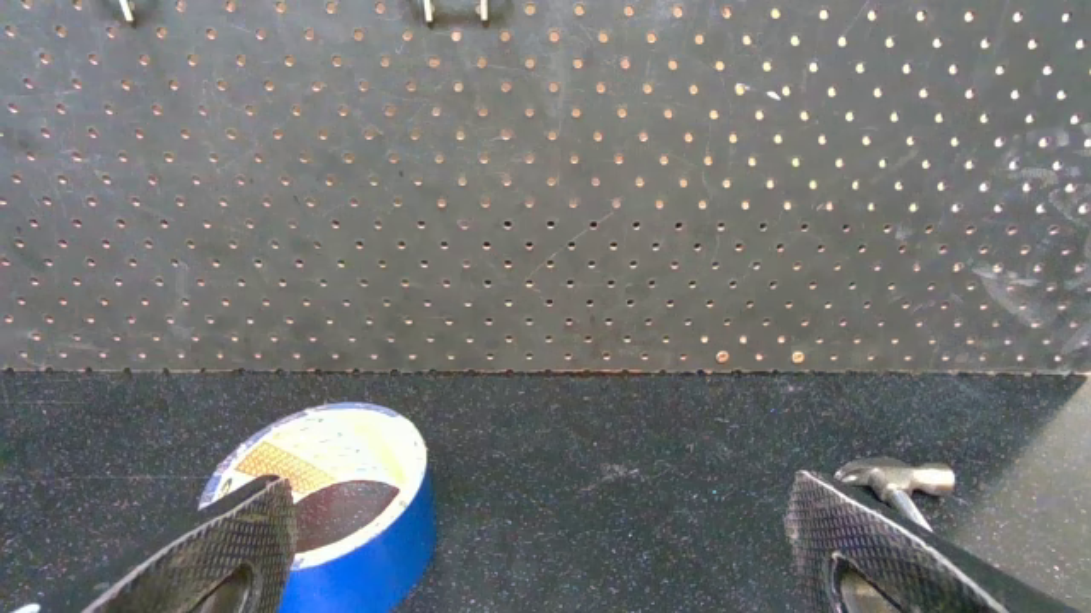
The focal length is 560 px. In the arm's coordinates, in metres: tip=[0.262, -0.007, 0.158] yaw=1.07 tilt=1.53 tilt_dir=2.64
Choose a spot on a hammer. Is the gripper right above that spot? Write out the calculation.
Hammer: at (895, 481)
Going straight down, the gripper lands: below the picture
Error right in the picture ≈ 0.173 m
Error up in the picture ≈ 0.124 m
Picture right, in the arm's axes = (cos(yaw), sin(yaw)) = (cos(1.07), sin(1.07)) = (0.480, 0.877)
Picture up, in the arm's axes = (-sin(yaw), cos(yaw)) = (-0.877, 0.480)
Move = error right × picture right + error up × picture up = 0.173 × (0.480, 0.877) + 0.124 × (-0.877, 0.480) = (-0.026, 0.211) m
New position = tip + move = (0.262, -0.007) + (-0.026, 0.211) = (0.236, 0.204) m
Distance to move = √((-0.026)² + 0.211²) = 0.213 m
Lined up (within 0.02 m)? 0.213 ≥ 0.02, so no
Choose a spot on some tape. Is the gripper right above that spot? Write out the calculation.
Tape: at (324, 499)
Going straight down, the gripper lands: below the picture
Error right in the picture ≈ -0.110 m
Error up in the picture ≈ 0.124 m
Picture right, in the arm's axes = (cos(yaw), sin(yaw)) = (cos(1.07), sin(1.07)) = (0.480, 0.877)
Picture up, in the arm's axes = (-sin(yaw), cos(yaw)) = (-0.877, 0.480)
Move = error right × picture right + error up × picture up = -0.110 × (0.480, 0.877) + 0.124 × (-0.877, 0.480) = (-0.162, -0.037) m
New position = tip + move = (0.262, -0.007) + (-0.162, -0.037) = (0.100, -0.044) m
Distance to move = √((-0.162)² + (-0.037)²) = 0.166 m
Lined up (within 0.02 m)? 0.166 ≥ 0.02, so no
